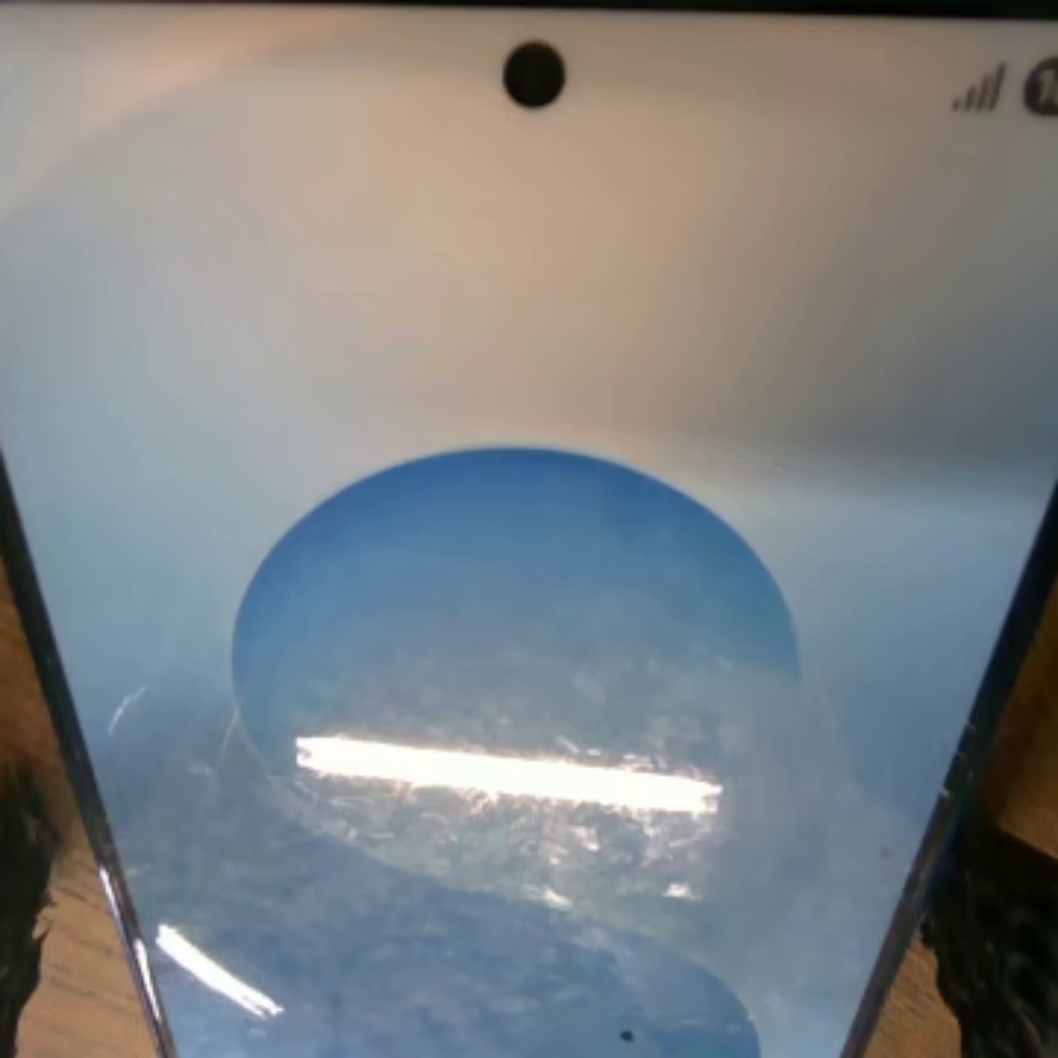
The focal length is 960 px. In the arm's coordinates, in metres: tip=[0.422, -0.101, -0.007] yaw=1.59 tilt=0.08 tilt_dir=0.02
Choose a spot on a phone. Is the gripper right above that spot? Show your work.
Phone: pixel (545, 342)
Going straight down, the gripper lands at: (495, 868)
Error right in the image ≈ 0.003 m
Error up in the image ≈ 0.056 m
Image right, in the arm's axes = (cos(yaw), sin(yaw)) = (cos(1.59), sin(1.59)) = (-0.019, 1.000)
Image up, in the arm's axes = (-sin(yaw), cos(yaw)) = (-1.000, -0.019)
Move = error right · image right + error up · image up = 0.003 · (-0.019, 1.000) + 0.056 · (-1.000, -0.019) = (-0.056, 0.002) m
Goal = tip + move = (0.422, -0.101) + (-0.056, 0.002) = (0.366, -0.099) m
Distance to move = √((-0.056)² + 0.002²) = 0.056 m
Lined up (within 0.02 m)? 0.056 ≥ 0.02, so no
